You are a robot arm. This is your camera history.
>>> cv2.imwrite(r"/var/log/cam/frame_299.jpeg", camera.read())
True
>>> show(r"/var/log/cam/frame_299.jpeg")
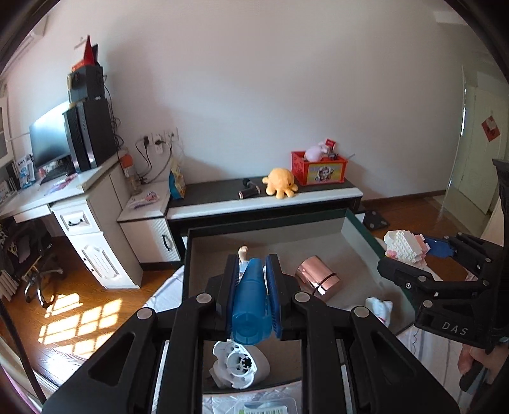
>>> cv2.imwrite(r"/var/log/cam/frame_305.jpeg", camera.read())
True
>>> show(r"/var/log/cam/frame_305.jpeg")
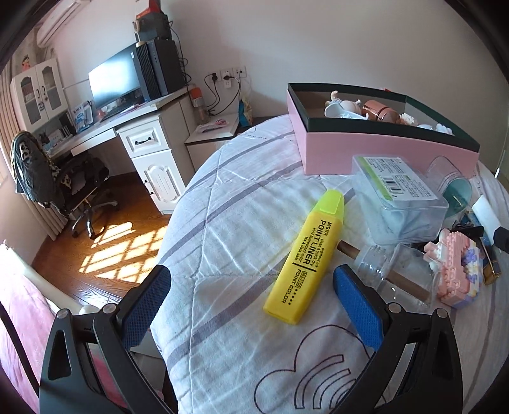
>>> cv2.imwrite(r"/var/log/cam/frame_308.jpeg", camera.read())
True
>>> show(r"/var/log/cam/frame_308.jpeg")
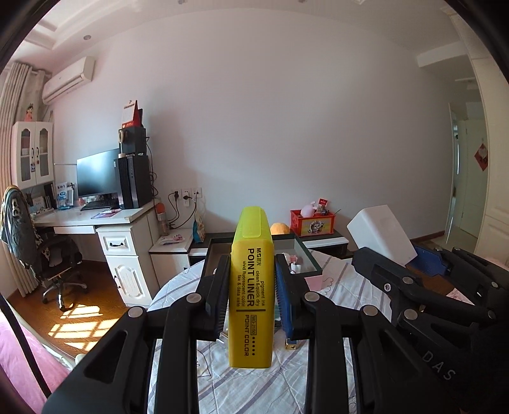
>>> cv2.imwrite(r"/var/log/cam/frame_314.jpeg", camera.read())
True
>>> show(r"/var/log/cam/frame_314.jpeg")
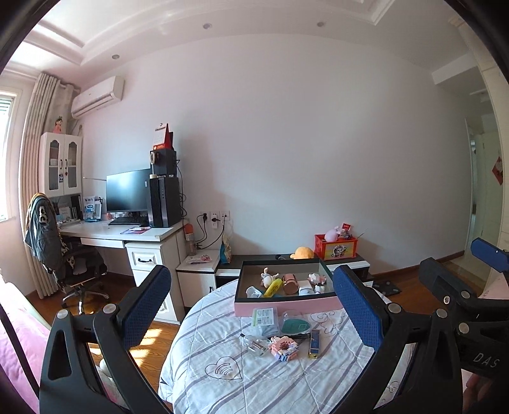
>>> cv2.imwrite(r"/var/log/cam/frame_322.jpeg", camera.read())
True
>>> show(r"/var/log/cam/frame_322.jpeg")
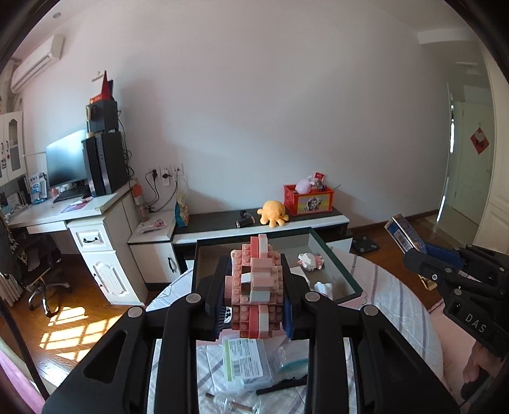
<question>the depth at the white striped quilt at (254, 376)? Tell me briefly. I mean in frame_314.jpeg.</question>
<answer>Estimated at 255 mm.</answer>
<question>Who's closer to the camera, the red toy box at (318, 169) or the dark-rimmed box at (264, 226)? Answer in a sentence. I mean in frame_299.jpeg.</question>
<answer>The dark-rimmed box is closest.</answer>
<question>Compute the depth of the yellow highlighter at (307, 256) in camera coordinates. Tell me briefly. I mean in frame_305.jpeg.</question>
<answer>Roughly 108 mm from the viewpoint.</answer>
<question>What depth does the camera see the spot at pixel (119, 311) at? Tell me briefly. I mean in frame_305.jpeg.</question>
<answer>Somewhere near 61 mm.</answer>
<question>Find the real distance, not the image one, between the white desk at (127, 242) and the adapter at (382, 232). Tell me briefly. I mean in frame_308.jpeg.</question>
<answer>1274 mm or so.</answer>
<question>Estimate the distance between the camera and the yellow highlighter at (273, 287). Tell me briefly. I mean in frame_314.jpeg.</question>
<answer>Maybe 517 mm.</answer>
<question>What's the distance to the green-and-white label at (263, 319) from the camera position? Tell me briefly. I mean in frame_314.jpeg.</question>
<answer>Looks like 387 mm.</answer>
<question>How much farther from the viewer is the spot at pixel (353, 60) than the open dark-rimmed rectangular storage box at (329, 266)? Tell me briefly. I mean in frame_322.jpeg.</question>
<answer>by 775 mm</answer>
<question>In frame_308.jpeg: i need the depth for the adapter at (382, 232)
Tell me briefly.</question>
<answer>Maybe 110 mm.</answer>
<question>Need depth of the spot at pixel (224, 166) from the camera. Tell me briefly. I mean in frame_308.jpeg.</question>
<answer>About 1519 mm.</answer>
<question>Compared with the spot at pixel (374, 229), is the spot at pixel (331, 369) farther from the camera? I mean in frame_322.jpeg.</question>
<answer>No</answer>
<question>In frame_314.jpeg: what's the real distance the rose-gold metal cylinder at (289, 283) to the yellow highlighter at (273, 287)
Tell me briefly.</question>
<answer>Approximately 48 mm.</answer>
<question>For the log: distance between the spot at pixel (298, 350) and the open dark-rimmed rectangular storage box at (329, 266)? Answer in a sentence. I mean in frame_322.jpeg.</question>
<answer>I'd say 216 mm.</answer>
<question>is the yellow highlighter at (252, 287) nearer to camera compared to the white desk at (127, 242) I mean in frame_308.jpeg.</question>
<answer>Yes</answer>
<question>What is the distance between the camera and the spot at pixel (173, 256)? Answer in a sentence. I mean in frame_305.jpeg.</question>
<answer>Its depth is about 135 mm.</answer>
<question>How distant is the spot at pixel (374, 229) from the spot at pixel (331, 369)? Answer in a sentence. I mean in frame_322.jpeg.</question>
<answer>I get 2254 mm.</answer>
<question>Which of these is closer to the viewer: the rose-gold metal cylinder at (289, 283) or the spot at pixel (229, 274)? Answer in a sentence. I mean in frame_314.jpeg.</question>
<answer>The rose-gold metal cylinder at (289, 283) sits closer.</answer>
